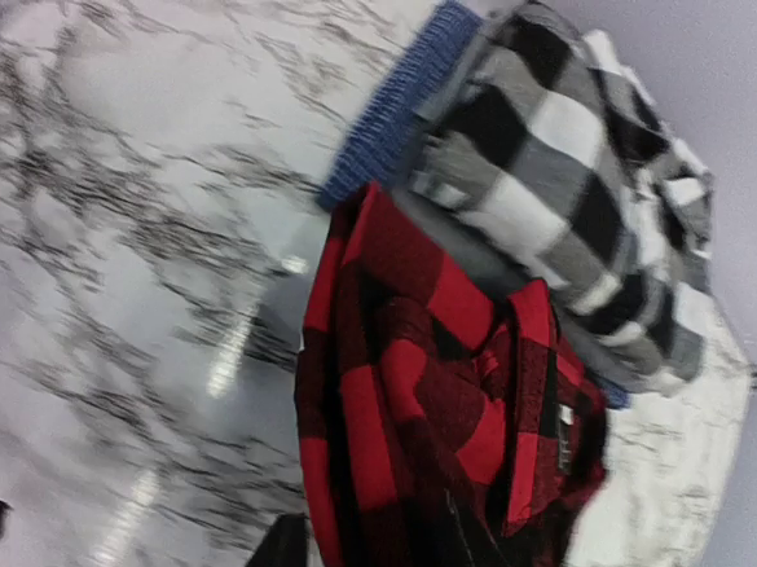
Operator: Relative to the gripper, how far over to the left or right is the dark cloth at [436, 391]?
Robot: Right: 22 millimetres.
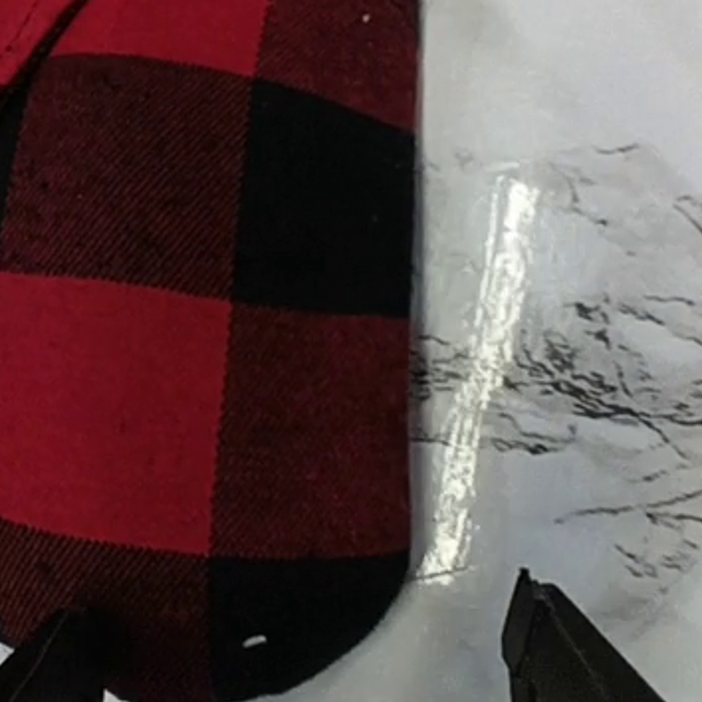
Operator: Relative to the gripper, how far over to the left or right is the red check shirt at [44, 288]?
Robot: Left: 36 millimetres.
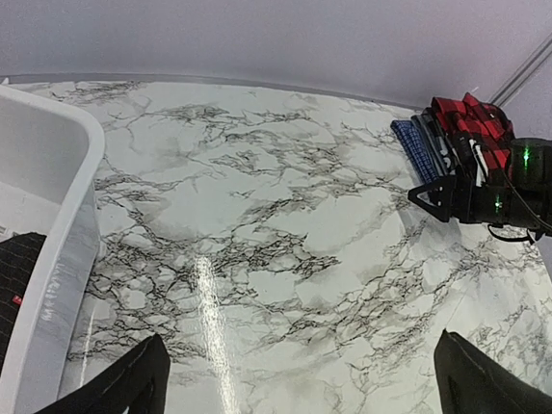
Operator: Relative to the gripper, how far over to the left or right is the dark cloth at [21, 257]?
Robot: Left: 245 millimetres.
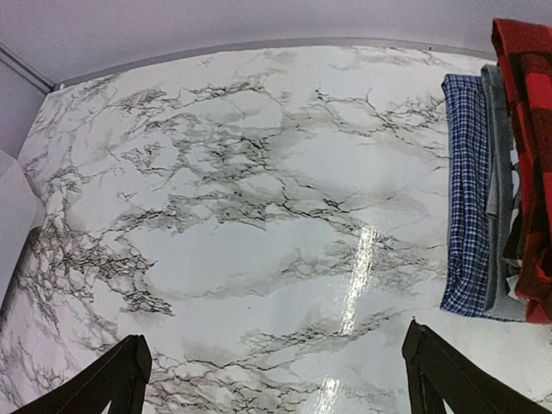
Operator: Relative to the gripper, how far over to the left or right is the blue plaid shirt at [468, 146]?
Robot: Right: 157 millimetres.
